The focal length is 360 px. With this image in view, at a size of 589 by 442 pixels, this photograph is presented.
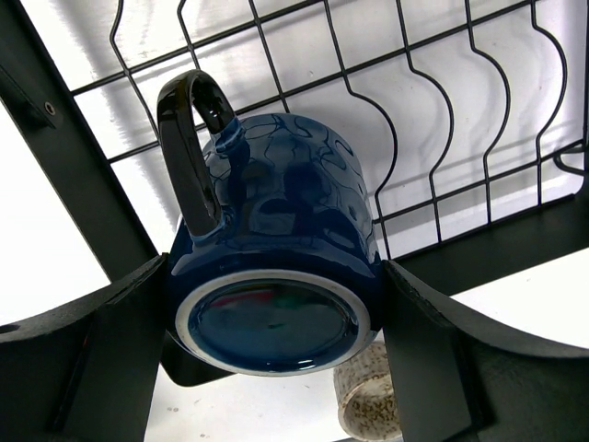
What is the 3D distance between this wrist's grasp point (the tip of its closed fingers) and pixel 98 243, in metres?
0.09

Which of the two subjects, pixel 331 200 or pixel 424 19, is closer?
pixel 331 200

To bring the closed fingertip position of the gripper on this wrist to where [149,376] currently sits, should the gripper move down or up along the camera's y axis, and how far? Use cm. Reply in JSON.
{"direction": "down", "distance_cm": 3.1}

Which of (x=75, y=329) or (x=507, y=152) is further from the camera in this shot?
(x=507, y=152)

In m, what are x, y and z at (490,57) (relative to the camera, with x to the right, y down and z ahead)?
(0.116, -0.098, 0.210)

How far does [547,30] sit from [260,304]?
0.766ft

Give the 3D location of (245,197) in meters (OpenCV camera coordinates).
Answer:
(-0.016, -0.009, 0.119)

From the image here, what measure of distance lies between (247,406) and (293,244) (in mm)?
258

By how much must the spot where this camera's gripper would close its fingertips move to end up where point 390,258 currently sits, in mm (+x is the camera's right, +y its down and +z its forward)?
(77, 8, 114)

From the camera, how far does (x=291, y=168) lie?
0.13 m

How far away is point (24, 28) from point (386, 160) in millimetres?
202

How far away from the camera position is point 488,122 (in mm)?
229

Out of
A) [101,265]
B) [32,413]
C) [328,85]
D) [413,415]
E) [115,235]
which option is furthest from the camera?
[328,85]

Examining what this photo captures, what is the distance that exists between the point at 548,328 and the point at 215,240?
330mm

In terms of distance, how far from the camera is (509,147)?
23.7cm

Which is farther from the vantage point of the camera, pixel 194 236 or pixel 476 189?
pixel 476 189

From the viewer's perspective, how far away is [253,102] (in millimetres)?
212

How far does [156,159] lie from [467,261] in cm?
19.9

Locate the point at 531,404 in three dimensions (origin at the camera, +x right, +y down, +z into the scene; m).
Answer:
(0.036, 0.028, 0.054)

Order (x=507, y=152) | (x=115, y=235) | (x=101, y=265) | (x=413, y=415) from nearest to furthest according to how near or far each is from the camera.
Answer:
(x=413, y=415), (x=101, y=265), (x=115, y=235), (x=507, y=152)

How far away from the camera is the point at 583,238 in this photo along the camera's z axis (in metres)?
0.20

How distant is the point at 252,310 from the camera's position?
0.376 feet

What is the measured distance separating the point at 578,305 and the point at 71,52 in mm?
414

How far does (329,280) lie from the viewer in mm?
106

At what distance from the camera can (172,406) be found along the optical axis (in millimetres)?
301

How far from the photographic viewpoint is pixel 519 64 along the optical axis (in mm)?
216

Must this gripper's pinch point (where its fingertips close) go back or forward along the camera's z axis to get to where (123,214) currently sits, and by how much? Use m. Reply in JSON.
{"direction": "forward", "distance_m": 0.054}
